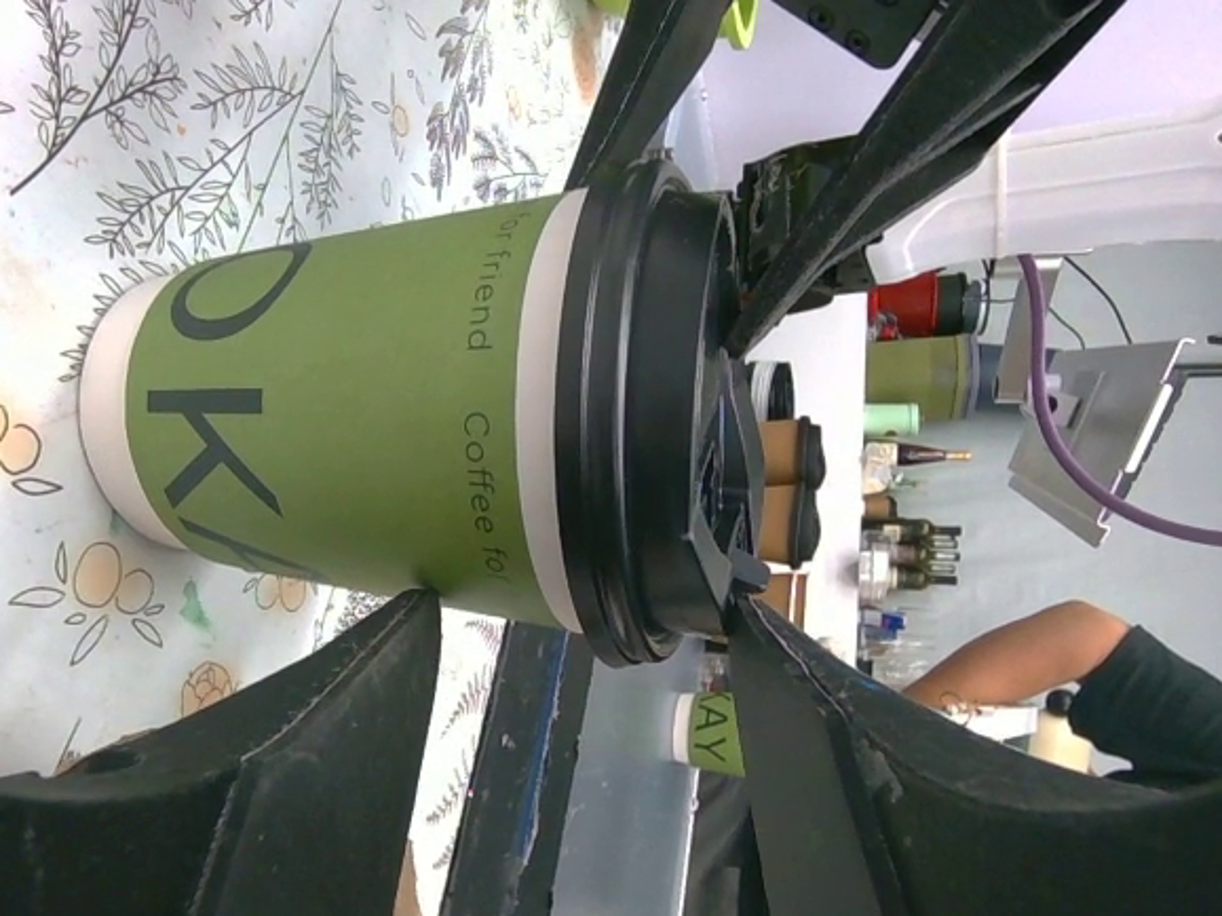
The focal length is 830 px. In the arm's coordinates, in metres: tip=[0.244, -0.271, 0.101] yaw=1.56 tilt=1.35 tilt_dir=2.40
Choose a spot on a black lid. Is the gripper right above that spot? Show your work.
Black lid: at (659, 465)
Going straight down, the gripper lands at: (168, 585)
Gap right in the picture ≈ -0.024 m (as if seen from straight overhead; perspective puts the point's pixel right of the landing spot)
Gap up in the picture ≈ 0.027 m
Picture right, in the arm's axes = (cos(yaw), sin(yaw)) = (cos(1.56), sin(1.56)) = (0.011, 1.000)
Picture up, in the arm's axes = (-sin(yaw), cos(yaw)) = (-1.000, 0.011)
Move = gap right * picture right + gap up * picture up = -0.024 * (0.011, 1.000) + 0.027 * (-1.000, 0.011) = (-0.027, -0.024) m
New position = tip + move = (0.244, -0.271) + (-0.027, -0.024) = (0.217, -0.295) m
Distance to move = sqrt((-0.027)^2 + (-0.024)^2) = 0.036 m
Lined up (within 0.02 m)? 0.036 >= 0.02, so no
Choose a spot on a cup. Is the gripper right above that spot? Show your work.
Cup: at (444, 402)
Going straight down, the gripper lands at: (168, 585)
Gap right in the picture ≈ -0.028 m (as if seen from straight overhead; perspective puts the point's pixel right of the landing spot)
Gap up in the picture ≈ 0.036 m
Picture right, in the arm's axes = (cos(yaw), sin(yaw)) = (cos(1.56), sin(1.56)) = (0.011, 1.000)
Picture up, in the arm's axes = (-sin(yaw), cos(yaw)) = (-1.000, 0.011)
Move = gap right * picture right + gap up * picture up = -0.028 * (0.011, 1.000) + 0.036 * (-1.000, 0.011) = (-0.036, -0.028) m
New position = tip + move = (0.244, -0.271) + (-0.036, -0.028) = (0.208, -0.299) m
Distance to move = sqrt((-0.036)^2 + (-0.028)^2) = 0.046 m
Lined up (within 0.02 m)? 0.046 >= 0.02, so no
